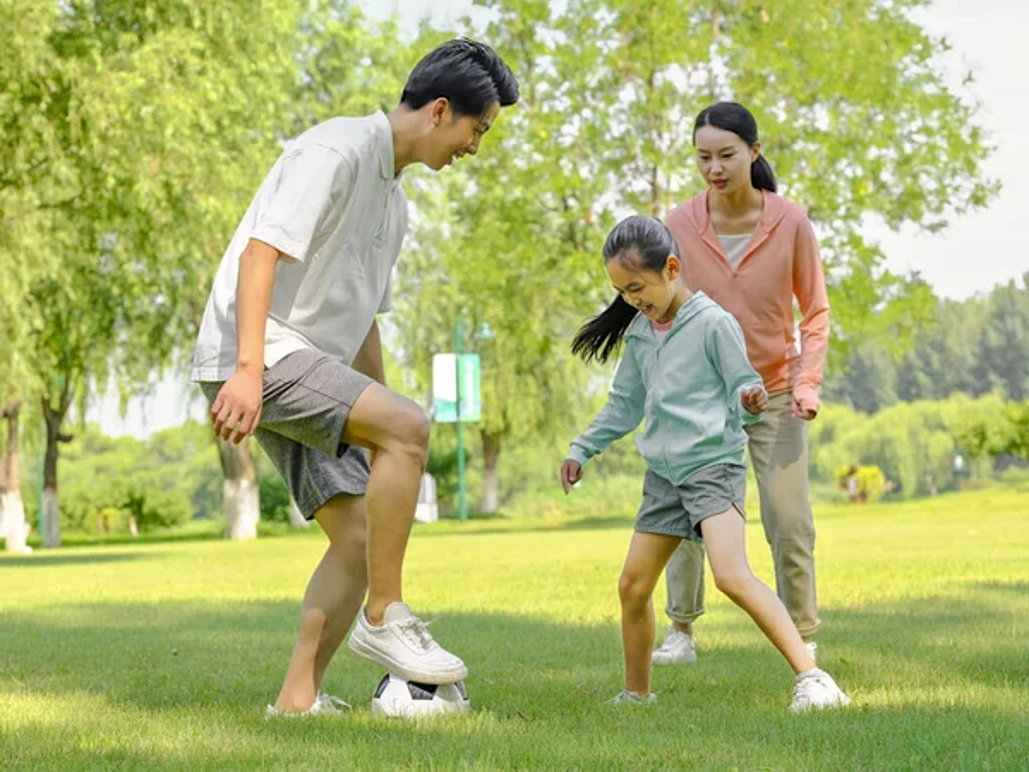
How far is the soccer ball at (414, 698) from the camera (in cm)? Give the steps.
Endpoints: (373, 693), (470, 705)
Actual size ≈ 30.5 cm
Apparent size = sqrt((470 - 373)^2 + (705 - 693)^2) = 98 px
Focal length ≈ 1670 px
Depth = focal length * actual size / apparent size = 1670 * 30.5 / 98 = 519.7 cm
